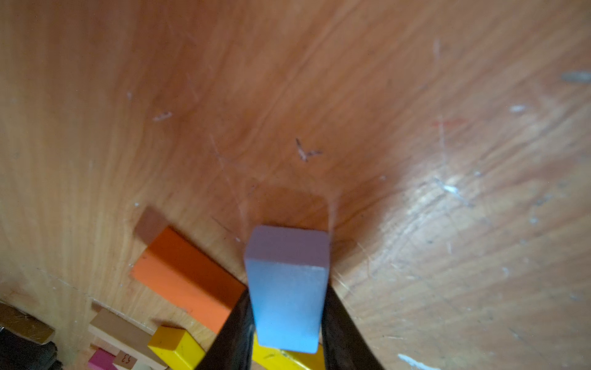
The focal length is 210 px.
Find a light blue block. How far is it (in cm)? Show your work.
Position in the image: (288, 255)
Edges: (248, 285), (325, 292)
Span in pixels = √((325 − 248)² + (292 − 285)²) = 77 px
Physical span ≈ 2.8 cm
Distance = focal length × physical span ÷ span in pixels = 210 × 2.8 ÷ 77 = 7.6 cm
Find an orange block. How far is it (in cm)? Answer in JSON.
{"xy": [173, 267], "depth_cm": 9.4}
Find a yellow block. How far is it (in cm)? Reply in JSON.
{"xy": [173, 343], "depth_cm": 16.0}
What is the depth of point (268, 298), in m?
0.08
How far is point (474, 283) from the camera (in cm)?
7.4
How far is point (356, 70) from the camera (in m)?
0.05
